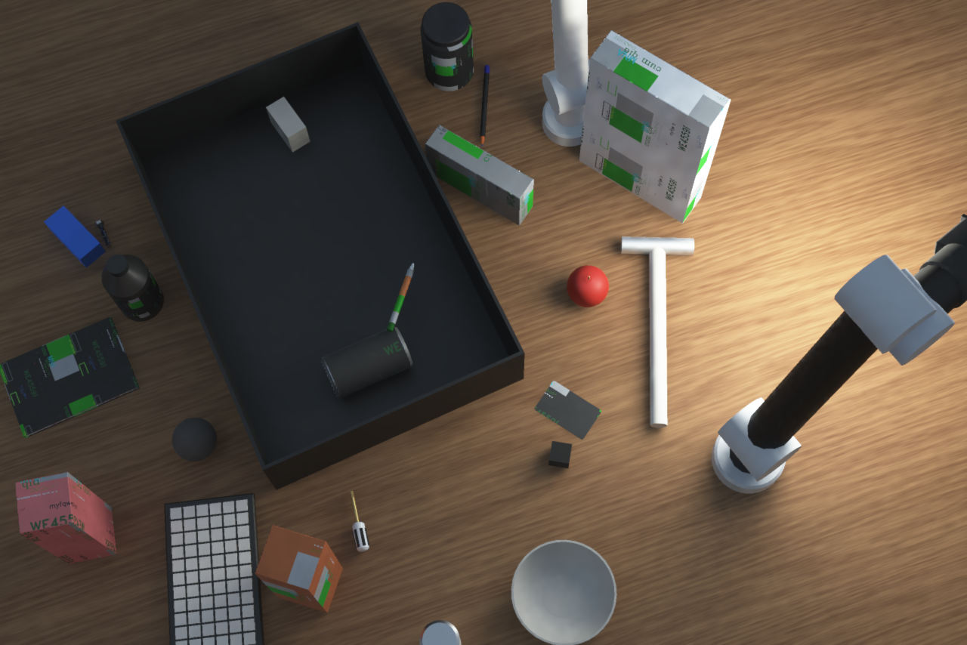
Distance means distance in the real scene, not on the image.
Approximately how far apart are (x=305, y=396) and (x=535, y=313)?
0.37 metres

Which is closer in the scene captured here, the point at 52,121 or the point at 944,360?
the point at 944,360

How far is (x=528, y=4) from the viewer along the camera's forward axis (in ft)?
7.58

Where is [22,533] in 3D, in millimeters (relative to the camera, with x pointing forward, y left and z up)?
(1803, 596, -273)

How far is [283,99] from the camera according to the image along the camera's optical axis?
7.215ft

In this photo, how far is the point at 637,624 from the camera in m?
1.96

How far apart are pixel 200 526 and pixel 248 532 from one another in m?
0.07

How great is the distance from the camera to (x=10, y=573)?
78.81 inches

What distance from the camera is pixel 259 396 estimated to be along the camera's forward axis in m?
2.08

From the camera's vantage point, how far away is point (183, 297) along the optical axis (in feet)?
7.03

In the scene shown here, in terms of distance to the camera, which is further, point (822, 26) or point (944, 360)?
point (822, 26)

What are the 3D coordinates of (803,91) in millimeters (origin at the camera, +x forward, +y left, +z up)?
(2247, -515, 373)

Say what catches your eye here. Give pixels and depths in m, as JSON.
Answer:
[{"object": "box", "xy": [480, 174], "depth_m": 2.097}]

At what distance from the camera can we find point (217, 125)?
7.350 ft

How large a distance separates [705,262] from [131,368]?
2.909 feet

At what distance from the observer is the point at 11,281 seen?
215.7cm

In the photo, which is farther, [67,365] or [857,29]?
[857,29]

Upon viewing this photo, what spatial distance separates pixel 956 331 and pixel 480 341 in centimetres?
71.7
